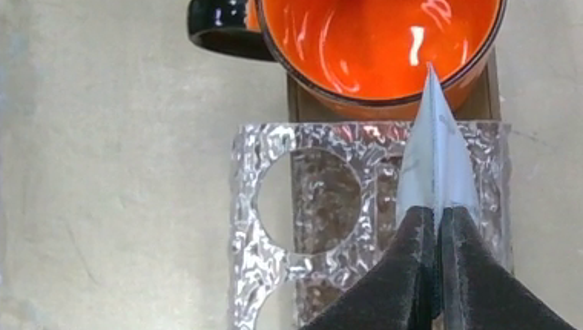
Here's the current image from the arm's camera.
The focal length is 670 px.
Question: Need depth of the surface at x=106, y=217 from the camera.
Answer: 36.7 centimeters

Question: Measure how far the surface at x=68, y=180 and the surface at x=8, y=280 are from each other.
Answer: 5.7 centimeters

Question: What's the camera depth reading for the surface at x=5, y=103?
Answer: 38.5 centimeters

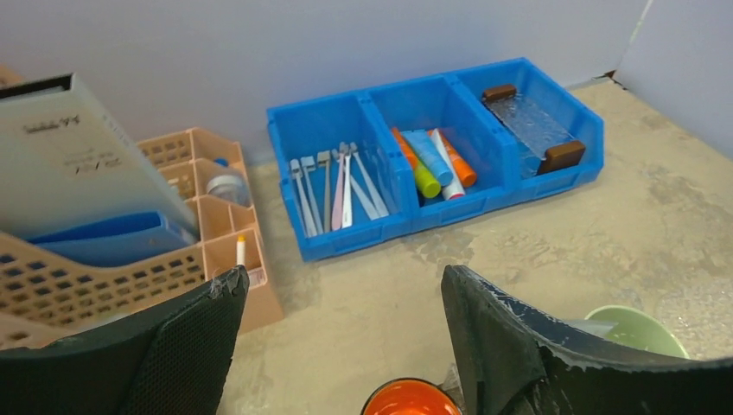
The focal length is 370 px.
Question: Need depth of the surface at x=704, y=207 from the camera.
Answer: 55.7 centimeters

Question: Measure how far the surface at x=219, y=292 and the surface at x=312, y=293 are from each other.
Answer: 37.6 centimeters

Question: What's the camera depth reading for the surface at x=143, y=332?
Answer: 8.1 centimeters

